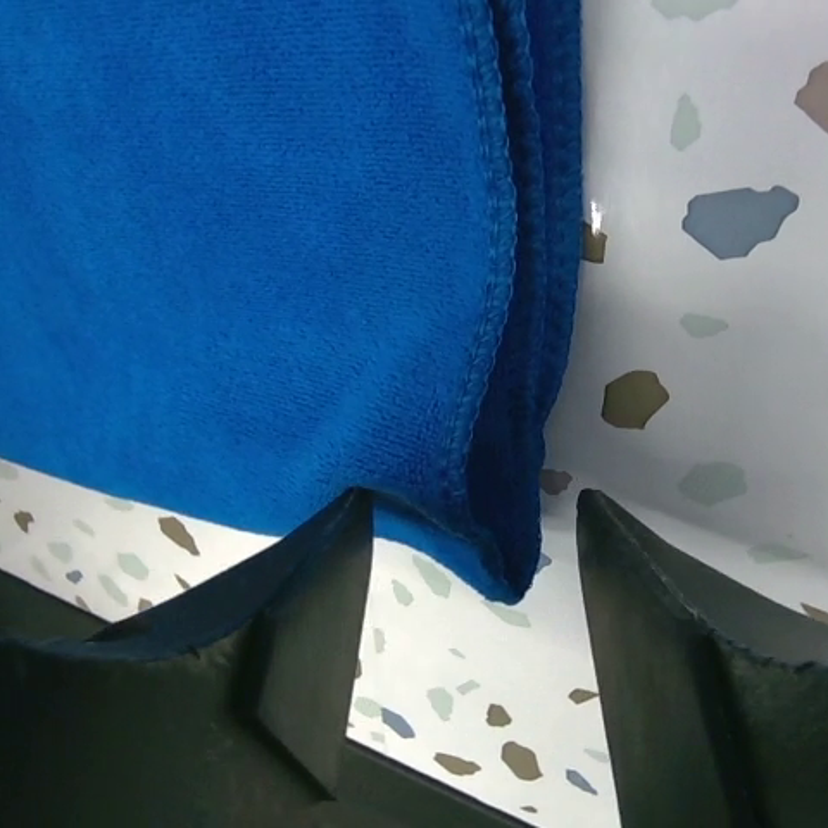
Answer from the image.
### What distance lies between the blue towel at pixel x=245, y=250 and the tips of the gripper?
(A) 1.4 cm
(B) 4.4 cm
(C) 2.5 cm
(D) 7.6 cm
D

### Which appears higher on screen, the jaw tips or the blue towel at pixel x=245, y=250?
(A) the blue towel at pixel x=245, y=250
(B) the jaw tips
A

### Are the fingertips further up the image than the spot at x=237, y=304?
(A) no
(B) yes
A

